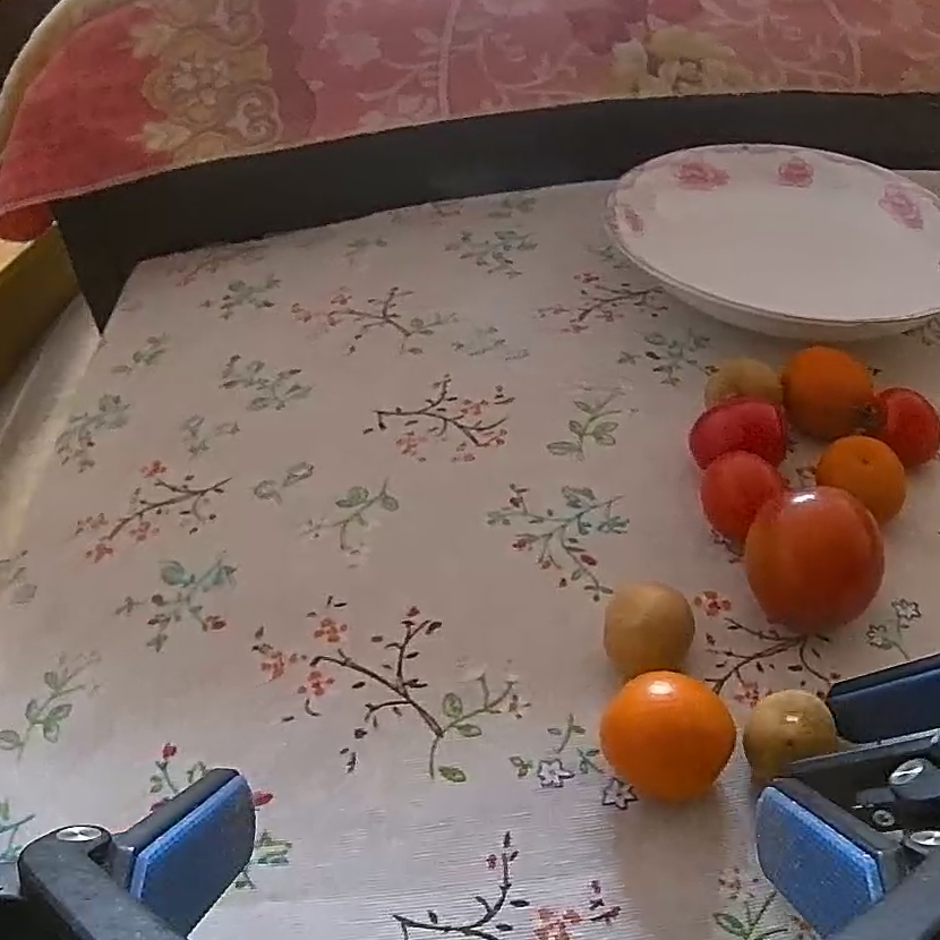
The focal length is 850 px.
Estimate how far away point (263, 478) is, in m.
0.307
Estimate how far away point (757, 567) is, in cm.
23.6
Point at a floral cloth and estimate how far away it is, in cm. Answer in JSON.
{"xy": [357, 479], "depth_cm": 30.4}
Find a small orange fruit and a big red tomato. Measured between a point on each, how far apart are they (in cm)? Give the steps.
Small orange fruit: pixel (666, 725), depth ≈ 20.2 cm
Big red tomato: pixel (810, 546), depth ≈ 22.6 cm
Gap across the image ≈ 6.4 cm
Depth gap = 22.6 − 20.2 = 2.4 cm
Distance = √(gap across the image² + depth gap²) = √(6.4² + 2.4²) = 6.8 cm
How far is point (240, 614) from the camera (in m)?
0.266
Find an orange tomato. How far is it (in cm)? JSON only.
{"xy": [829, 392], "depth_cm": 28.7}
